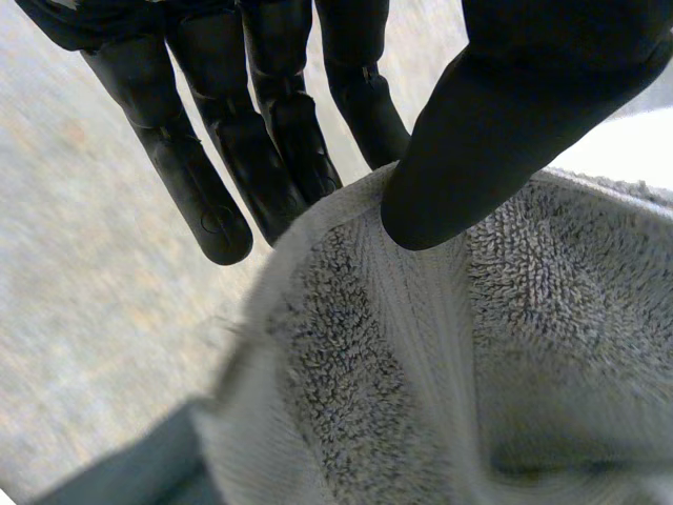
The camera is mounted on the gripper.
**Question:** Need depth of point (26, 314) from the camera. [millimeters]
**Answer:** It's about 536 millimeters away.

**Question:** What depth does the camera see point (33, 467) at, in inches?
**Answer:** 21.8 inches or so.

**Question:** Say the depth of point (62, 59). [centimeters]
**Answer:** The camera is 52.7 centimeters from point (62, 59).

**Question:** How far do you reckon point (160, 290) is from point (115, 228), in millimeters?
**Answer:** About 105 millimeters.

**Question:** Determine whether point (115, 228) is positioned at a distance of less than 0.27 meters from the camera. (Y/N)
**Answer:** N

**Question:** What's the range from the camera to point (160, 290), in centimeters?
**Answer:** 59.4 centimeters, roughly.

